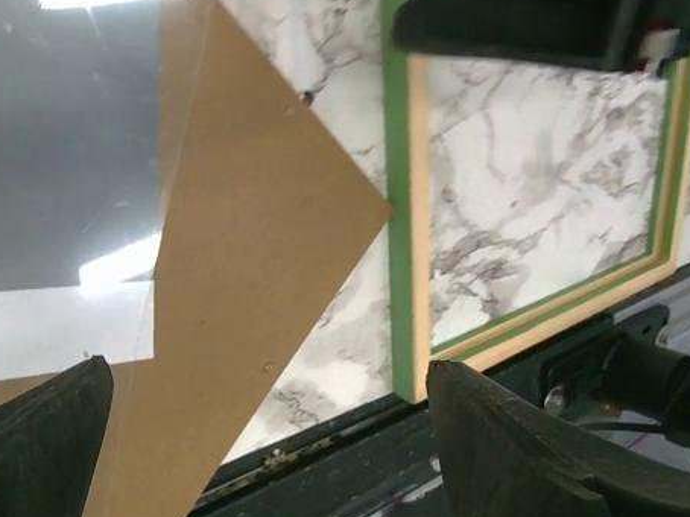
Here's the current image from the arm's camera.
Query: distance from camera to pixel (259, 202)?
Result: Approximately 29.3 cm.
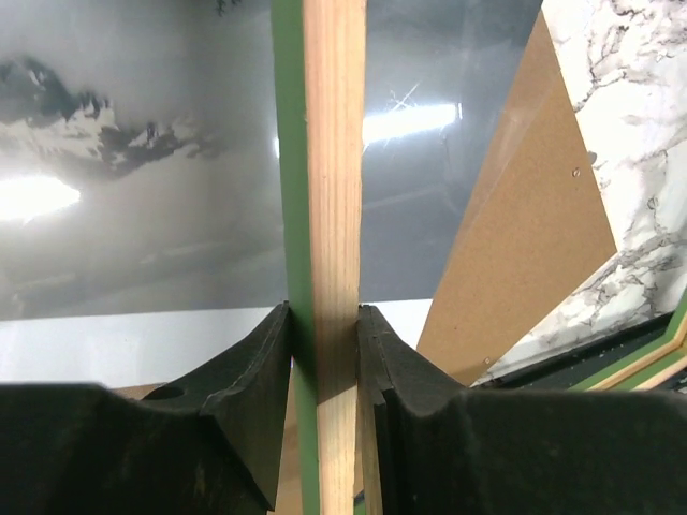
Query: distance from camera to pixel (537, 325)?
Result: Approximately 29.8 cm.
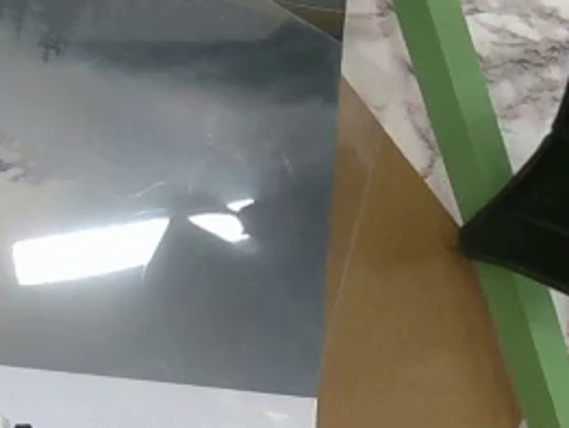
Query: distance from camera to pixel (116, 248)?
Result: Approximately 32.1 cm.
